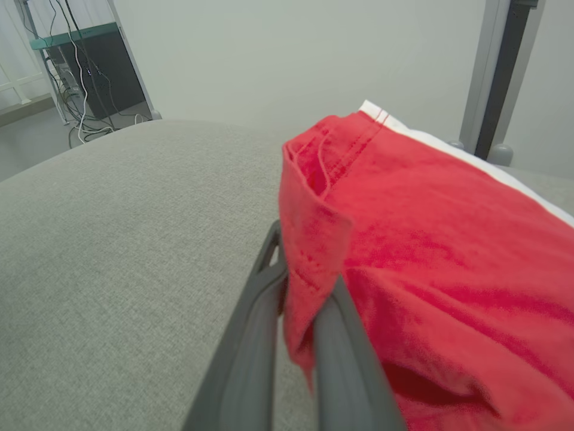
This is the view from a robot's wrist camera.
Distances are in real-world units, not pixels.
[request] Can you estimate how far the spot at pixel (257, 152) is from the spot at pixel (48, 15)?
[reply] The 3D distance between the spot at pixel (48, 15) and the spot at pixel (257, 152) comes to 1656 millimetres.
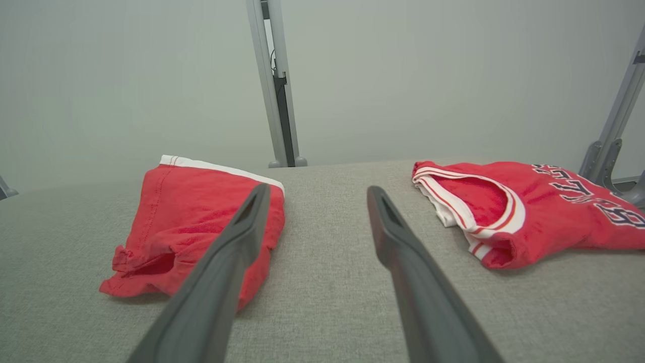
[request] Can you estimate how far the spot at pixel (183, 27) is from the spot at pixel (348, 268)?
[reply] The 3D distance between the spot at pixel (348, 268) and the spot at pixel (183, 27) comes to 771 millimetres.
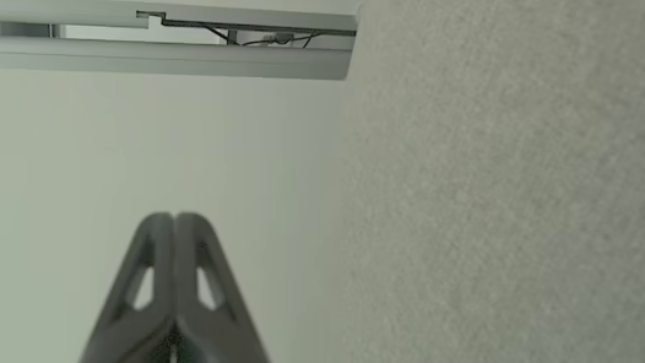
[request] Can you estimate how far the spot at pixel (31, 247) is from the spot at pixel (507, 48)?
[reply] The 3D distance between the spot at pixel (507, 48) and the spot at pixel (31, 247) comes to 579 millimetres.
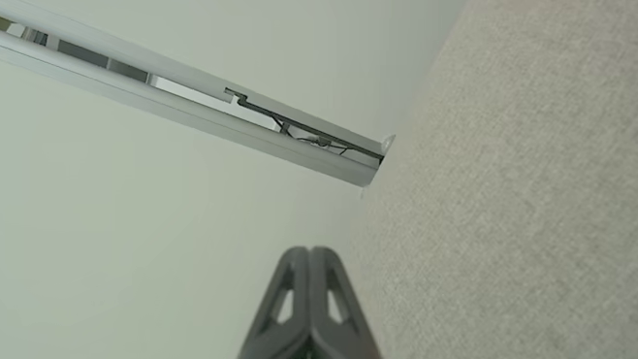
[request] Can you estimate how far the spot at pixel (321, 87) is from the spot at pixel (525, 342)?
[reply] The 3D distance between the spot at pixel (525, 342) and the spot at pixel (321, 87) comes to 632 millimetres.
